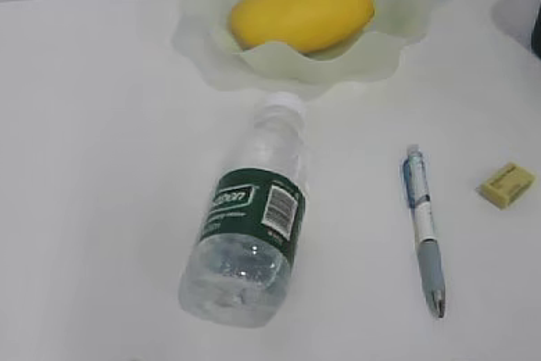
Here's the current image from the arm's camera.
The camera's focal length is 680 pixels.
If this photo were flipped top-to-bottom, on which side would the eraser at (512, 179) appear, left or right?
Right
A person stands opposite the camera, facing it. Is 'reach left from the eraser' the right advice for getting the bottle at (235, 283)?
No
In image coordinates where y increases downward, which object has the bigger y value: the bottle at (235, 283) or the eraser?
The bottle
Which is more likely to get stuck when fed through a small hole, the eraser or the bottle at (235, 283)?
The bottle
If the bottle at (235, 283) rested centered on top of the eraser, would it hide the eraser from a camera looking straight down?
Yes
